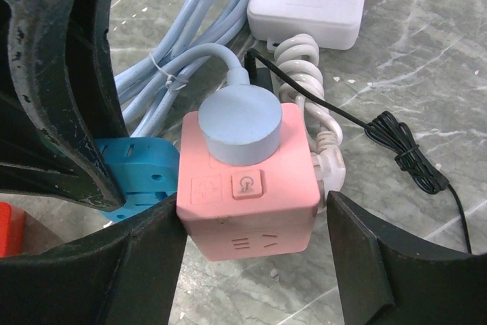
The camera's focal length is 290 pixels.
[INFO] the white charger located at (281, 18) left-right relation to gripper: right
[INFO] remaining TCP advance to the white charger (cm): 12.6
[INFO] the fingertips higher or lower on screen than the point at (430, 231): higher
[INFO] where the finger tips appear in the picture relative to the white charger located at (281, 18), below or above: below
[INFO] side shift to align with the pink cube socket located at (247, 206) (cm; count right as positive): -0.4
